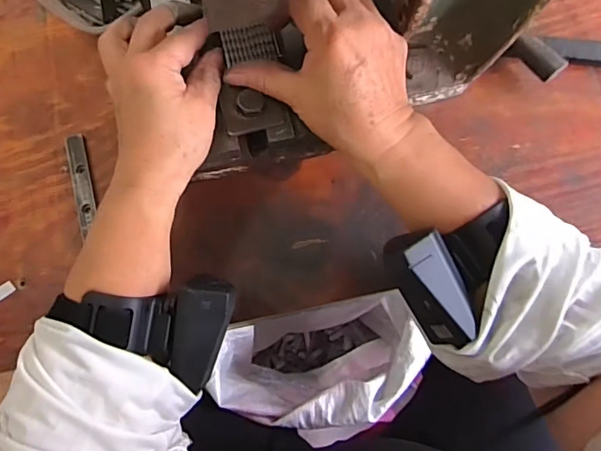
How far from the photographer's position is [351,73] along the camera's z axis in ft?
0.892

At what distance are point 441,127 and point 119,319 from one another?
32.2cm

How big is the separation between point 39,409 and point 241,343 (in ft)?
1.751

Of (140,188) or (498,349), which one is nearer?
(140,188)

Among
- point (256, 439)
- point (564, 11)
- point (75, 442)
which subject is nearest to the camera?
point (75, 442)

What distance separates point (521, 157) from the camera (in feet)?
1.424

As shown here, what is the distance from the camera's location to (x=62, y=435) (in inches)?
9.79

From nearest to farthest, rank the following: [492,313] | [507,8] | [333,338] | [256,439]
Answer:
[492,313]
[507,8]
[256,439]
[333,338]

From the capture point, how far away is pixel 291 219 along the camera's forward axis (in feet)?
1.333

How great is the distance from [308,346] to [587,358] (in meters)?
0.792

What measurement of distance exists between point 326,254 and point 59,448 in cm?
23.2

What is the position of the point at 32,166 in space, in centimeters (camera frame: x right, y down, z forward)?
(-23.3, -5.1, 40.0)

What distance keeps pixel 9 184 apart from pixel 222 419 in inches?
14.61

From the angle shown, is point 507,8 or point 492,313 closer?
point 492,313

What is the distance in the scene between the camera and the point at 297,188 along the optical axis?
0.413 metres

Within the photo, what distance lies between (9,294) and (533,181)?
1.473 feet

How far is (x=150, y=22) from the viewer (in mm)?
295

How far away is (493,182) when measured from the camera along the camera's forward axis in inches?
12.28

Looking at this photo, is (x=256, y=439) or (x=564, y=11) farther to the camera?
(x=256, y=439)

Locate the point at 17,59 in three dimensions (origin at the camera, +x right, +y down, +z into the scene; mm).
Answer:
(-266, -156, 427)

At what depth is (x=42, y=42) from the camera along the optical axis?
43.0 centimetres

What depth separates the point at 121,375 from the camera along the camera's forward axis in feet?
0.853

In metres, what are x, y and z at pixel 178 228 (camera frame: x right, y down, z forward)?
(-0.104, 0.002, 0.402)
